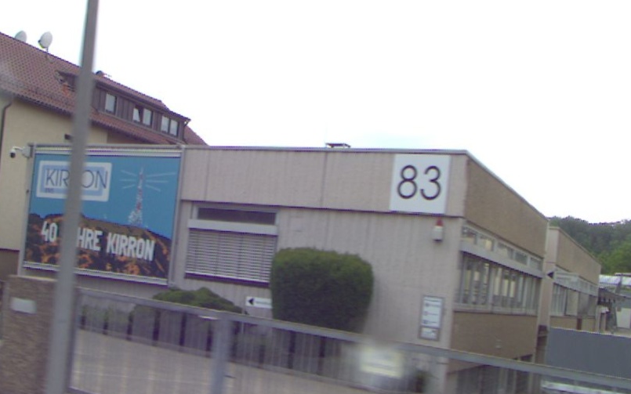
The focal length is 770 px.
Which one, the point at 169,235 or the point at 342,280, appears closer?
the point at 342,280

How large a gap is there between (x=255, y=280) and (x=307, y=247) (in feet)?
5.08

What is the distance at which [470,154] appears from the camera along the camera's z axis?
1698 cm

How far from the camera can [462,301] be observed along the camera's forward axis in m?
17.8

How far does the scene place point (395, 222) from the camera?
1736 cm

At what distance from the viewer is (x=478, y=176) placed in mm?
17918

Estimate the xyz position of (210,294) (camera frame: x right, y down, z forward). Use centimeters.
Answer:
(-250, 222, 1807)

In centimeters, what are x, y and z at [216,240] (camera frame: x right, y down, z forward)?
(-245, 105, 1900)

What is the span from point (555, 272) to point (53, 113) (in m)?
19.4

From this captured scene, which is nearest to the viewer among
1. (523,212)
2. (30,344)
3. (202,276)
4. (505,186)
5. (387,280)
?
(30,344)

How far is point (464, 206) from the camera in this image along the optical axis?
664 inches

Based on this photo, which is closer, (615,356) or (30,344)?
(30,344)

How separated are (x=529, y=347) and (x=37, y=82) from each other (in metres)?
20.8

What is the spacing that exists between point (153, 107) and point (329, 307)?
2324 centimetres

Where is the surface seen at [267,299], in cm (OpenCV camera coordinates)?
(-108, 220, 1714)

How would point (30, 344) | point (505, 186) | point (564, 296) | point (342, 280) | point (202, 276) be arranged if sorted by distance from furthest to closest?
point (564, 296), point (505, 186), point (202, 276), point (342, 280), point (30, 344)

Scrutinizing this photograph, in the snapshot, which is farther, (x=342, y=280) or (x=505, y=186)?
(x=505, y=186)

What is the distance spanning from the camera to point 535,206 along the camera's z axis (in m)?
25.0

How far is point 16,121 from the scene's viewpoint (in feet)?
92.0

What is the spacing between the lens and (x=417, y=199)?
17156 millimetres

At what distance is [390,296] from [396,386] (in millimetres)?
11426

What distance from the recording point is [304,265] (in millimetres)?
16072

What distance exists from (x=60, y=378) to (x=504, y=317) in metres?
17.3
